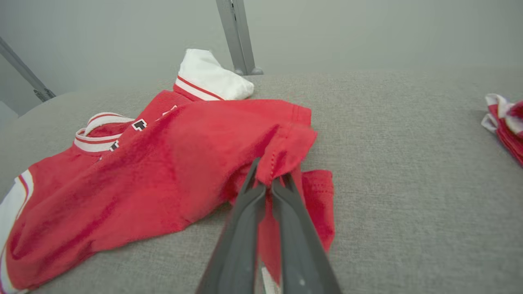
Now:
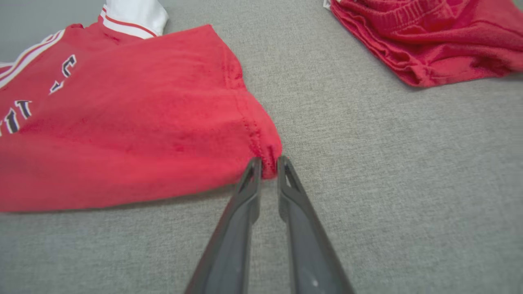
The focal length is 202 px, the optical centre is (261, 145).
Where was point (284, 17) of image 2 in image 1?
[435, 133]
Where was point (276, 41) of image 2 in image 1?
[433, 170]
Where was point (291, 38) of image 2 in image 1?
[453, 170]
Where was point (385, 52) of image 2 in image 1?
out of view
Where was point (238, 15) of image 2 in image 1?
[373, 117]
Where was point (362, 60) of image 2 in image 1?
out of view
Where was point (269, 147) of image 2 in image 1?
moved
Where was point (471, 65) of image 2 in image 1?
out of view
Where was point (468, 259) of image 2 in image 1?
out of view
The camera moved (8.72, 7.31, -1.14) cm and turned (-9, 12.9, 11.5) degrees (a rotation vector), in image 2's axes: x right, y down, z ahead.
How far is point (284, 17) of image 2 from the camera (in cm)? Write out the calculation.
Match in image 1: (435, 133)
Lens distortion: small
Without the rotation = (435, 133) rotated by (9, -12.9, -11.5) degrees = (364, 78)
Disparity in x = 364 − 284 = 80 px
Pixels from centre = 364 − 261 = 103 px
Depth = (focal length × move right − pixels from centre × move ahead) ÷ disparity = (202 × 8.72 − 103 × (-1.14)) ÷ 80 = (1761.44 − (-117.42)) ÷ 80 = 1878.86 ÷ 80 = 23.5 cm
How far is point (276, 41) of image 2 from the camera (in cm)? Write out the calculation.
Match in image 1: (433, 170)
Lens distortion: small
Without the rotation = (433, 170) rotated by (9, -12.9, -11.5) degrees = (365, 111)
Disparity in x = 365 − 276 = 89 px
Pixels from centre = 365 − 261 = 104 px
Depth = (focal length × move right − pixels from centre × move ahead) ÷ disparity = (202 × 8.72 − 104 × (-1.14)) ÷ 89 = (1761.44 − (-118.56)) ÷ 89 = 1880 ÷ 89 = 21.1 cm
